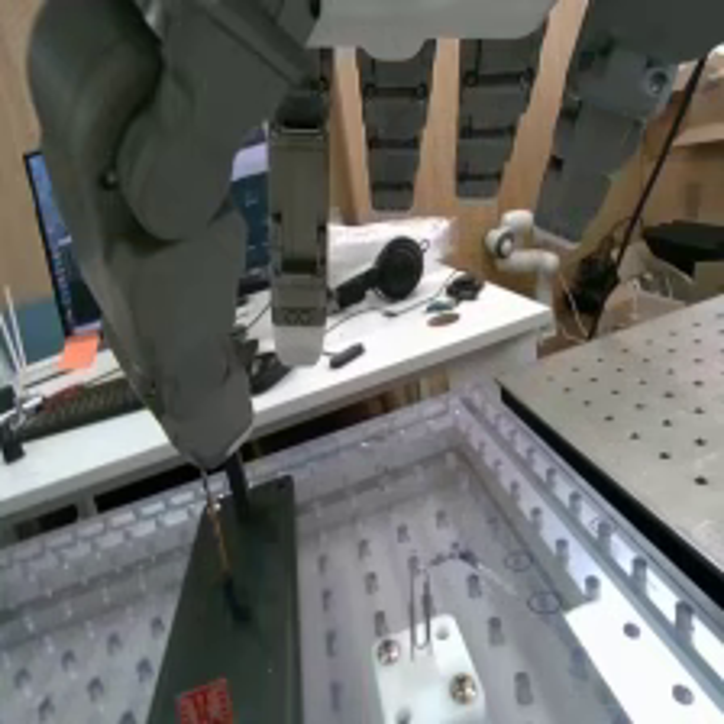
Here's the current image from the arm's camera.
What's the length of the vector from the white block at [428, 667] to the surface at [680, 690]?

They're about 9.3 cm apart.

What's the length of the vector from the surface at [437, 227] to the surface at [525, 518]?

They're about 93.7 cm apart.

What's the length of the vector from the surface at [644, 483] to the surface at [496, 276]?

They're about 253.0 cm apart.

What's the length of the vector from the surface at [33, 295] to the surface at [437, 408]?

They're about 292.4 cm apart.

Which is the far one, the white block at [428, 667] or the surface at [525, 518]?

I'd go with the surface at [525, 518].

